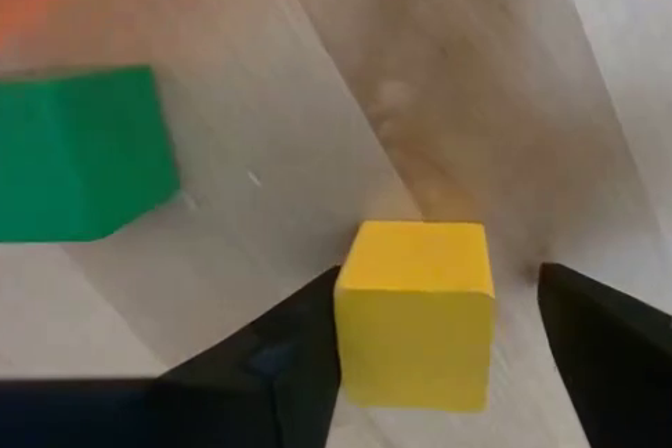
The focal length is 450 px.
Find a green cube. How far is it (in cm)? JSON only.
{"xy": [65, 155], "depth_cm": 7.8}
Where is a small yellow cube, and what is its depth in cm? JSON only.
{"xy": [415, 310], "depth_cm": 8.2}
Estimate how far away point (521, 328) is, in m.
0.12
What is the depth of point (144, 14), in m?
0.10
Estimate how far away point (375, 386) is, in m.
0.09
